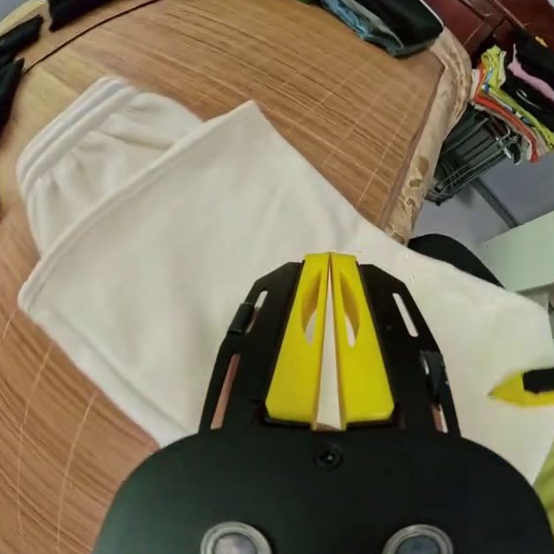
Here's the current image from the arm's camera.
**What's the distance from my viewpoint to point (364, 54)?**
About 449 millimeters.

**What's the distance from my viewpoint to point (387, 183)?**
About 345 millimeters.

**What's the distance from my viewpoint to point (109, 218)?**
About 220 millimeters.

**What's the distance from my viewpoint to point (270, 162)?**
About 266 millimeters.

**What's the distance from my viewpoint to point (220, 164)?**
About 253 millimeters.

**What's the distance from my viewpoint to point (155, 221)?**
About 231 millimeters.

